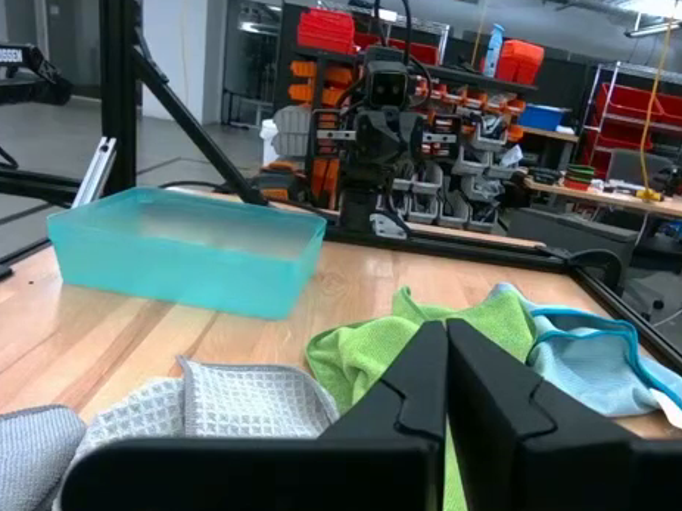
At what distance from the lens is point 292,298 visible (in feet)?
1.678

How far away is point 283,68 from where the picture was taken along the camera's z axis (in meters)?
3.344

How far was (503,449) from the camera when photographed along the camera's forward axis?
0.062 meters

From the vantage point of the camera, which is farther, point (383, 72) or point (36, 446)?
point (383, 72)

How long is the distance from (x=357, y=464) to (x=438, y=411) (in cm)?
3.1

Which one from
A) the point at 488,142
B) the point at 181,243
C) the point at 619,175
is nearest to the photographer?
the point at 181,243

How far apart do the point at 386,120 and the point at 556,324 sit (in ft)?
0.997

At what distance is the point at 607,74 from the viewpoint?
425.4 cm

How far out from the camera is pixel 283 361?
430mm

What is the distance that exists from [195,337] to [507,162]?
2195 millimetres

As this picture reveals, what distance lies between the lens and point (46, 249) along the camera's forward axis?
593 mm

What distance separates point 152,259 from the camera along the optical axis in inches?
19.30

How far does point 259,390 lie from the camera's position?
1.084 feet

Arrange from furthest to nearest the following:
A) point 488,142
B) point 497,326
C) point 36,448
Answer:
point 488,142, point 497,326, point 36,448

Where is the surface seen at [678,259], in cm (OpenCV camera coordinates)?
(209.7, 2.7, 273.3)

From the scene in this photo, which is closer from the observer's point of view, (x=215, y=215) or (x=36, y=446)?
(x=36, y=446)

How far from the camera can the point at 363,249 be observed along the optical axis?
744mm

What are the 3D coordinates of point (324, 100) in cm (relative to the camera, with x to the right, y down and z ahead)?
(-8.4, -86.5, 269.0)

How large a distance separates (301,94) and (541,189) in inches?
56.37

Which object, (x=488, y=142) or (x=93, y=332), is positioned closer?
(x=93, y=332)

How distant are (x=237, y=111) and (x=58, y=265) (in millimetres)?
5472

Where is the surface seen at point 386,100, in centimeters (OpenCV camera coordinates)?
(5.8, -19.2, 59.0)

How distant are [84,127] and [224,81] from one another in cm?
154.1
